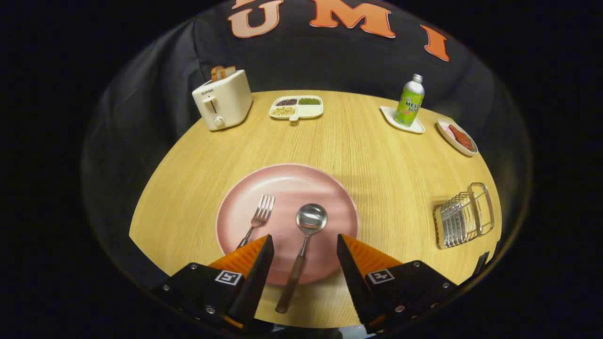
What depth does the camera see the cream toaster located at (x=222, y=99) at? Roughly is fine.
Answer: Roughly 31 centimetres
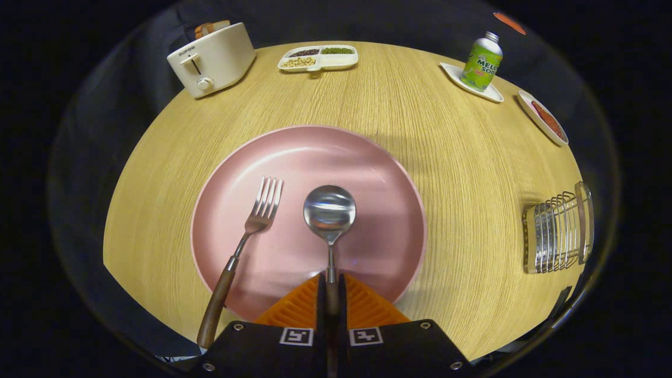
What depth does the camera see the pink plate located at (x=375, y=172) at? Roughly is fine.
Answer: Roughly 19 centimetres
